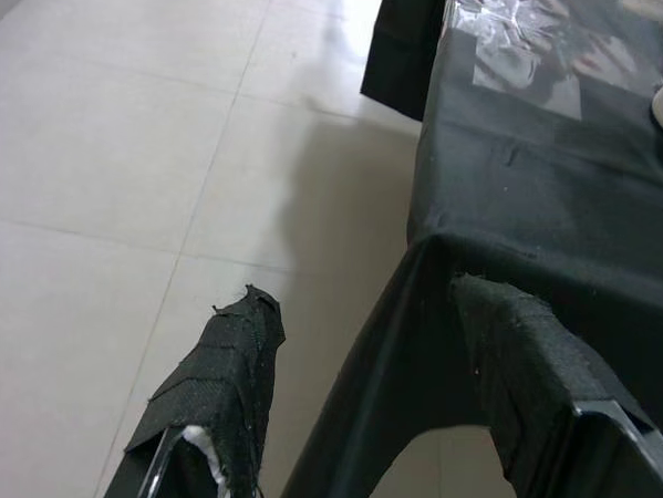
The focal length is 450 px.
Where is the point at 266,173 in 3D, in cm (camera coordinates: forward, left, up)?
(104.5, 15.2, 17.6)

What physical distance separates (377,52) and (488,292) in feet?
3.154

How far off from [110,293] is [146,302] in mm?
69

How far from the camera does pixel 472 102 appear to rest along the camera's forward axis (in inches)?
12.06

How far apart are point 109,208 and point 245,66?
22.04 inches

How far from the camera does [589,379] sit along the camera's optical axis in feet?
0.203

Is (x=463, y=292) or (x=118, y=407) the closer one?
(x=463, y=292)

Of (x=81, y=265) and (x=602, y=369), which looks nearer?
(x=602, y=369)

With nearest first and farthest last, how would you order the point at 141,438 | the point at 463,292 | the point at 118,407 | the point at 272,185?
the point at 141,438 < the point at 463,292 < the point at 118,407 < the point at 272,185

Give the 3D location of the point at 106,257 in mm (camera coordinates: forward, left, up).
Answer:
(873, 436, -16)

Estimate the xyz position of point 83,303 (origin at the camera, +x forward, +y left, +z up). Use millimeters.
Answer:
(821, 453, -100)

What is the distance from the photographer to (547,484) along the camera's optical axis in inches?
2.55

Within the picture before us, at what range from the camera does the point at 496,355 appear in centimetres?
7.9

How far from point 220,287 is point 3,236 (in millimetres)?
420

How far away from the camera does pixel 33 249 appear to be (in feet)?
2.808

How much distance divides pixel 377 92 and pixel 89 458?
904mm

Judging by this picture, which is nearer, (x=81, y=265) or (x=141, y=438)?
(x=141, y=438)

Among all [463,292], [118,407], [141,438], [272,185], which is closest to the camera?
[141,438]

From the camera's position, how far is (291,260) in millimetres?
936

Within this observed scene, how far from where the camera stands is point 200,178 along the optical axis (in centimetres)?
100.4

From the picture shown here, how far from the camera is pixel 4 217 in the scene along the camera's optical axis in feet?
2.875

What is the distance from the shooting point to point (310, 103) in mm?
1197

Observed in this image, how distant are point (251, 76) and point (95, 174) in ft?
1.604
